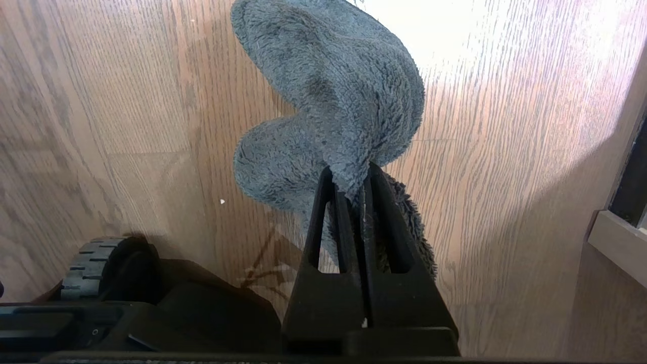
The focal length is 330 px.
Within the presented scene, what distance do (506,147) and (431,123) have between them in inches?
4.59

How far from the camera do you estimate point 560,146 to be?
46.6 cm

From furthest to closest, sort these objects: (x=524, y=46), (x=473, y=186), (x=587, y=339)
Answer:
1. (x=587, y=339)
2. (x=473, y=186)
3. (x=524, y=46)

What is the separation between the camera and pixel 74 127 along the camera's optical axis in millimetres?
465

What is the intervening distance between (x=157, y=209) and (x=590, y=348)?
84.5 cm

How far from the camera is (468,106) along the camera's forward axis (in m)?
0.45

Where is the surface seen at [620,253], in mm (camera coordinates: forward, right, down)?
(484, 447, 101)

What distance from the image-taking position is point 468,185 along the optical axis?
19.57 inches

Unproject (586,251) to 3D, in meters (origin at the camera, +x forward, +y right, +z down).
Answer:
(0.541, 0.441, 0.109)

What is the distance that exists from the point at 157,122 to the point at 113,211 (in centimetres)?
17.9

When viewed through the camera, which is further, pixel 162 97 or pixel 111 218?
pixel 111 218

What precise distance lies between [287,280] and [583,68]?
541mm

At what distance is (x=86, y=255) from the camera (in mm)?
447

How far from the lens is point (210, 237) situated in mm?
541

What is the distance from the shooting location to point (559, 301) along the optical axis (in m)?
0.59

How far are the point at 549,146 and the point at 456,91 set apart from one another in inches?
6.55

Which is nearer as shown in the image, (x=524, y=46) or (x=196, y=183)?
(x=524, y=46)

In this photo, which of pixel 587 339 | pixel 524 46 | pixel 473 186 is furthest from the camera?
pixel 587 339

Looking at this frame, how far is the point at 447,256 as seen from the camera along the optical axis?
55.8 centimetres

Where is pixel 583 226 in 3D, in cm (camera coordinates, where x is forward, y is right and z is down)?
(52.0, 41.9, 6.5)

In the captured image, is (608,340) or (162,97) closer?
(162,97)

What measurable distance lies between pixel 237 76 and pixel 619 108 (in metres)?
0.53

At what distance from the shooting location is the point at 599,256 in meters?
0.54
